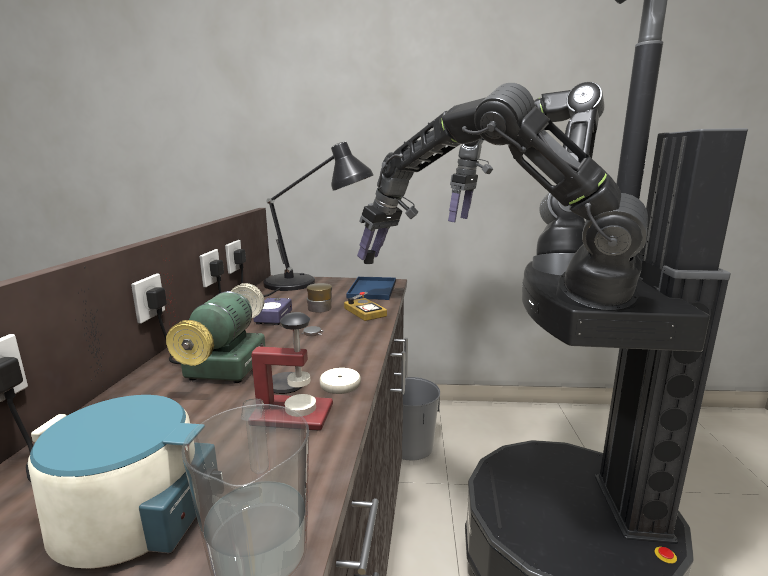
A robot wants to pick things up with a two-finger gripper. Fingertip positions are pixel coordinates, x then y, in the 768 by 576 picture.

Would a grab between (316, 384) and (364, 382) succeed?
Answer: Yes

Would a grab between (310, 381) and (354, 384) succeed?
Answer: No

